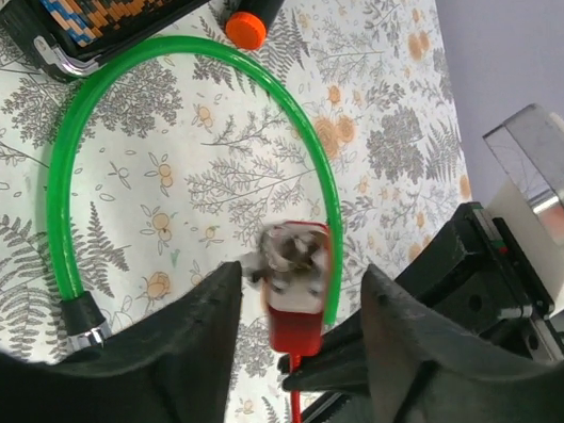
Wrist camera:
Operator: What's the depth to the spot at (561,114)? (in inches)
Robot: 26.4 in
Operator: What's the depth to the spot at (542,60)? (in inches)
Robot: 26.6 in
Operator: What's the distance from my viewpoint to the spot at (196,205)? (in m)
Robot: 0.347 m
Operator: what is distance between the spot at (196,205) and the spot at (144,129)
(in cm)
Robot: 6.6 cm
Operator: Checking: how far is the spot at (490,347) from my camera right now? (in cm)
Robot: 7.9 cm
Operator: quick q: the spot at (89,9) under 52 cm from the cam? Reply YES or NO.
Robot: YES
